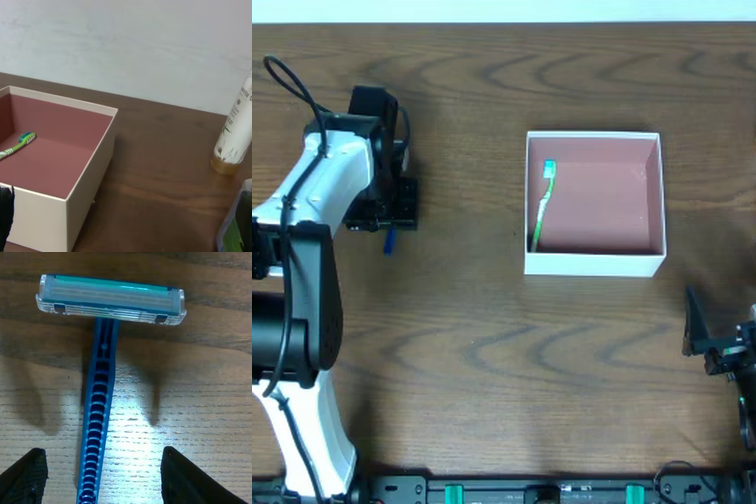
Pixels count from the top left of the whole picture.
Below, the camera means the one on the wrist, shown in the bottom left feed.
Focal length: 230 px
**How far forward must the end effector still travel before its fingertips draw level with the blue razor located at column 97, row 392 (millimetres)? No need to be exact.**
7 mm

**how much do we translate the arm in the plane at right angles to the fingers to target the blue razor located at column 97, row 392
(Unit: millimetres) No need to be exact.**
Right 1 mm; up 28 mm

